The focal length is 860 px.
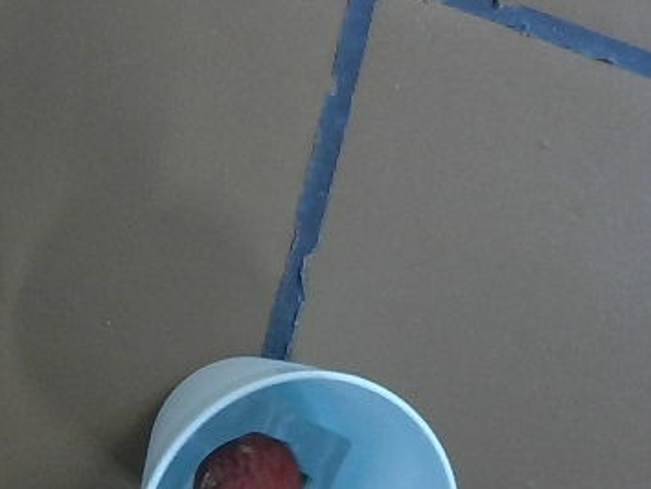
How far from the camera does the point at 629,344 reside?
0.325 meters

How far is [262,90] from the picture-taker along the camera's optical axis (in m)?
0.277

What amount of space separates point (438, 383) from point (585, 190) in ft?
0.297

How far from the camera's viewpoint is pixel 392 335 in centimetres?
29.4

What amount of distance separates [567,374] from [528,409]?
0.020 m

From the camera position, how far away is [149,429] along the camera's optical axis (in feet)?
0.880

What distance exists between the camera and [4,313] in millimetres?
254

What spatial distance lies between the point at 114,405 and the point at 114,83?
0.326 feet

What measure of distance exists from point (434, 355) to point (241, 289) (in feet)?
0.239

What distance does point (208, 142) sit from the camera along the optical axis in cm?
27.2

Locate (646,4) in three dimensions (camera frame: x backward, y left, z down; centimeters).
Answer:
(-32.3, -12.1, -9.1)

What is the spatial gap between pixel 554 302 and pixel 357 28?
12.2 cm

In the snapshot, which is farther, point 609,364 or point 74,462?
point 609,364

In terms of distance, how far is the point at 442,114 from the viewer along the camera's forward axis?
29.8 centimetres

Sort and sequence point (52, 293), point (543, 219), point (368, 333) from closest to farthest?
point (52, 293) → point (368, 333) → point (543, 219)

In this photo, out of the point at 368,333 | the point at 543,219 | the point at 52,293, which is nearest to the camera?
the point at 52,293

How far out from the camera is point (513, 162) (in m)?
0.307

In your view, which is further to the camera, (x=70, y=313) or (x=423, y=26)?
(x=423, y=26)

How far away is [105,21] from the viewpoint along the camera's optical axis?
0.261 metres

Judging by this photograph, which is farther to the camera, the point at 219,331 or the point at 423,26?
the point at 423,26

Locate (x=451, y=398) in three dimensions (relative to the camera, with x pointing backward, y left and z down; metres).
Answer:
(-0.301, -0.044, 0.054)

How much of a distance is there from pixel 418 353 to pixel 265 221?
0.071m

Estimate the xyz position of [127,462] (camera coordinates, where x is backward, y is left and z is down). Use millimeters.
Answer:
(-266, 61, 68)
